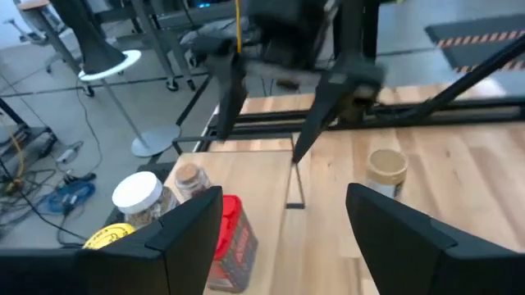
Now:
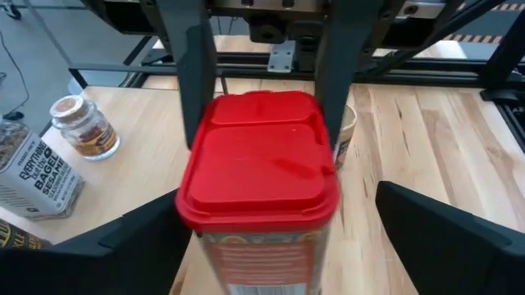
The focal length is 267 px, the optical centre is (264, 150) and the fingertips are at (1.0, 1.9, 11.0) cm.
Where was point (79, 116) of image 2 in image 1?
[195, 178]
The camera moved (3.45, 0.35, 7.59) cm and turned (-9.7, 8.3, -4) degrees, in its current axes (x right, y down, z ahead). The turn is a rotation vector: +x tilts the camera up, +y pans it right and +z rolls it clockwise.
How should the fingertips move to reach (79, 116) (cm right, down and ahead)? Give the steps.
Match in image 1: (195, 178)
Lens distortion: small
With the camera's turn undone = (195, 178) rotated by (9.7, -8.3, 4) degrees = (152, 126)
Parallax in x = 152 - 79 = 73 px
Pixels from centre = 152 - 264 = -112 px
Depth = (focal length × move right - pixels from centre × move ahead) / parallax = (267 × 3.45 - (-112) × 7.59) / 73 = (921.15 - (-850.08)) / 73 = 1771.23 / 73 = 24.3 cm
Right of the camera ≈ -17.1 cm
Down from the camera ≈ -3.1 cm
From the fingertips = (right, down, depth) - fingertips = (-17.1, -3.1, 24.3) - (1.0, 1.9, 11.0) = (-18.1, -5.0, 13.3) cm
Would closing now pinch that exact spot? no
